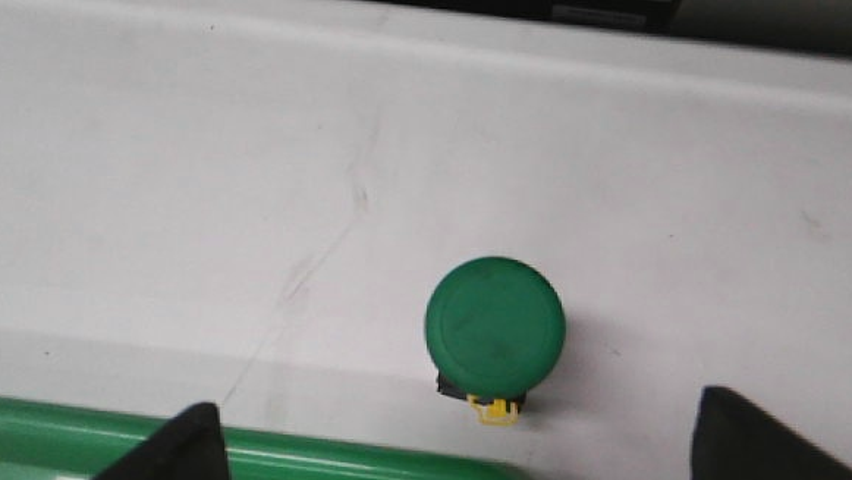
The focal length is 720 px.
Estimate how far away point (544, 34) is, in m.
0.292
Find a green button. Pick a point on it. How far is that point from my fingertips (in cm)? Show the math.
Where the fingertips would meet: pixel (468, 449), depth: about 11.7 cm
Green button: pixel (496, 333), depth: about 18.4 cm
Ahead = object depth - fingertip depth = 18.4 - 11.7 = 6.7 cm
Right of the fingertips: about 0.8 cm
Down from the fingertips: about -1.1 cm
Distance = sqrt(ahead^2 + right^2 + down^2) = sqrt(6.7^2 + 0.8^2 + (-1.1)^2) = 6.8 cm
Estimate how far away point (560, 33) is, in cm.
29.2
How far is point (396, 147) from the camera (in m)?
0.280
